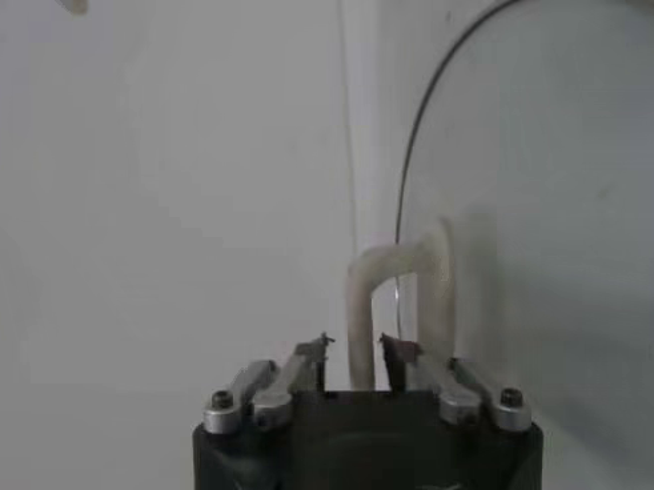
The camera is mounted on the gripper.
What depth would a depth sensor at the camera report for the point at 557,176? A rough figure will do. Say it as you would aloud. one hundred sixty millimetres
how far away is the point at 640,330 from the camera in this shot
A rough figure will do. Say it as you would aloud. one hundred twenty-nine millimetres
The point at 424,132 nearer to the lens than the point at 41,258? yes
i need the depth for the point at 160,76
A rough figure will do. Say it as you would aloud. four hundred eighty-eight millimetres
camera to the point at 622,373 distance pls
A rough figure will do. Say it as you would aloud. one hundred thirty-six millimetres
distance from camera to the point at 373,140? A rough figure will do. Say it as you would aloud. four hundred sixteen millimetres
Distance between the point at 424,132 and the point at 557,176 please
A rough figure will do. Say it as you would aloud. one hundred thirty-seven millimetres
